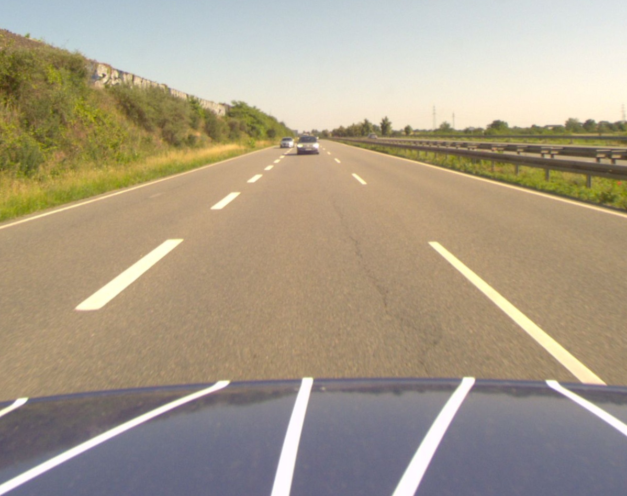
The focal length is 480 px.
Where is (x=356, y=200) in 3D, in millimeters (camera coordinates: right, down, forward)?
(1009, -1135, 11253)

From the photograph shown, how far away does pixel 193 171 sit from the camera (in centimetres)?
2456

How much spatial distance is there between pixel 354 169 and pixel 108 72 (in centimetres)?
2406

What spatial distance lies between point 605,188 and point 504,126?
181 feet

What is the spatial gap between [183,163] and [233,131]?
131 ft

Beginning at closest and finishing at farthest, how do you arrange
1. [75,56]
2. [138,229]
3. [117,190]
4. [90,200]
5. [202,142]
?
[138,229] < [90,200] < [117,190] < [75,56] < [202,142]

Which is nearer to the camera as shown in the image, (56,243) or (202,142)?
(56,243)

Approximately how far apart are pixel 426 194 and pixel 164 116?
2747cm

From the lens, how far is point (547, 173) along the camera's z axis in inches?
520

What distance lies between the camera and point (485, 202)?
10.3m

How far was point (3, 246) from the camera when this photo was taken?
321 inches

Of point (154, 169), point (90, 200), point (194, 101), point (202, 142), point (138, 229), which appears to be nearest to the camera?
point (138, 229)

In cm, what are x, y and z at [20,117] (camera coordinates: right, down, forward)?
(-1168, -516, 1816)

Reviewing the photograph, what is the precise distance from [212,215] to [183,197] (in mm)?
3726

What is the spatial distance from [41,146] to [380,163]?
47.4ft

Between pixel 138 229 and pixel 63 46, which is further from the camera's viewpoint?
pixel 63 46

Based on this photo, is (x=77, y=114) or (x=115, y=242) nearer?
(x=115, y=242)

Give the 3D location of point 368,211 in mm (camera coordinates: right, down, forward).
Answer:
(1099, -759, 9697)

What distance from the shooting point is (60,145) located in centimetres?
1966

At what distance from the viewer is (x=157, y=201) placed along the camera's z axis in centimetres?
1301

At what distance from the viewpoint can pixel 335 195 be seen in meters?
12.4

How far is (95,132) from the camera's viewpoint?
924 inches

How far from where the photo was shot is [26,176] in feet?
53.7
